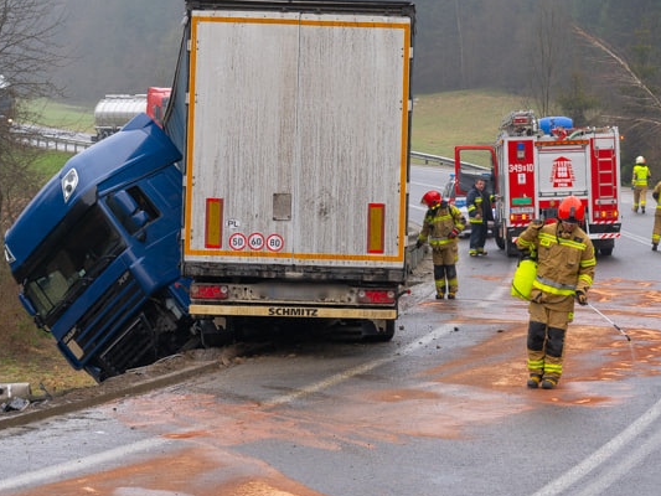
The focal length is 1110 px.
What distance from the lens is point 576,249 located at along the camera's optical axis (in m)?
11.0

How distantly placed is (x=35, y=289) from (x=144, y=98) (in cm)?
4932

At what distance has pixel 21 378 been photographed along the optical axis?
64.3 feet

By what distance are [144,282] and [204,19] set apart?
3.13m

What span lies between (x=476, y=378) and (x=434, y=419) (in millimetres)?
2032

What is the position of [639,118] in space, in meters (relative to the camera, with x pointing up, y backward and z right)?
(6.32, -53.93, 15.07)

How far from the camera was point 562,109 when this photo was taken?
60.4 meters

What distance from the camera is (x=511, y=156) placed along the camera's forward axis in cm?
2391

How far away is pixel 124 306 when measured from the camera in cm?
1308

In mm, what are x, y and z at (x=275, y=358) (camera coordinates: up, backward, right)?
(-1278, -12865, -627)

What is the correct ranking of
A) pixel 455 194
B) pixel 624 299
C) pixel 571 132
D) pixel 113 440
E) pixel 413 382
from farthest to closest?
pixel 455 194, pixel 571 132, pixel 624 299, pixel 413 382, pixel 113 440

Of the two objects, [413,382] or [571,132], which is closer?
[413,382]

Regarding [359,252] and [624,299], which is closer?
[359,252]

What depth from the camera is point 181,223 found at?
1250cm

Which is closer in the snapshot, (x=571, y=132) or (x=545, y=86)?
(x=571, y=132)

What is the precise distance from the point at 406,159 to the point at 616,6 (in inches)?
2659

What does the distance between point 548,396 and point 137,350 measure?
5.19m

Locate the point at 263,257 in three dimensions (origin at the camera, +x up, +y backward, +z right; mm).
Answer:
(-99, -11904, -714)

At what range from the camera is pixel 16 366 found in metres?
20.7

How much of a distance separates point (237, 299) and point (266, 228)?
848 millimetres

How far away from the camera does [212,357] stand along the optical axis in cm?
1281

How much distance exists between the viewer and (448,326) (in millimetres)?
15332

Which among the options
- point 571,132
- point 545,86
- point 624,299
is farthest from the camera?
point 545,86
